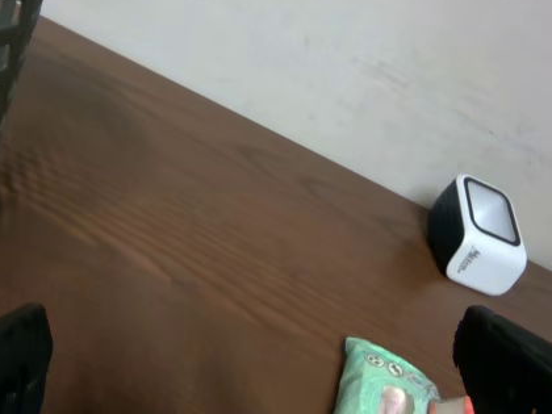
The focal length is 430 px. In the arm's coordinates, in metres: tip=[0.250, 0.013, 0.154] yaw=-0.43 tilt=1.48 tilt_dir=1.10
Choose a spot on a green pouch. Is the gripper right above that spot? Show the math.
Green pouch: pixel (385, 388)
Going straight down, the gripper lands: below the image
Error right in the image ≈ 0.162 m
Error up in the image ≈ 0.105 m
Image right, in the arm's axes = (cos(yaw), sin(yaw)) = (cos(-0.43), sin(-0.43)) = (0.909, -0.417)
Image up, in the arm's axes = (-sin(yaw), cos(yaw)) = (0.417, 0.909)
Move = error right × image right + error up × image up = 0.162 × (0.909, -0.417) + 0.105 × (0.417, 0.909) = (0.191, 0.028) m
Target = tip + move = (0.250, 0.013) + (0.191, 0.028) = (0.441, 0.041) m
Distance to move = √(0.191² + 0.028²) = 0.193 m
Lined up (within 0.02 m)? 0.193 ≥ 0.02, so no
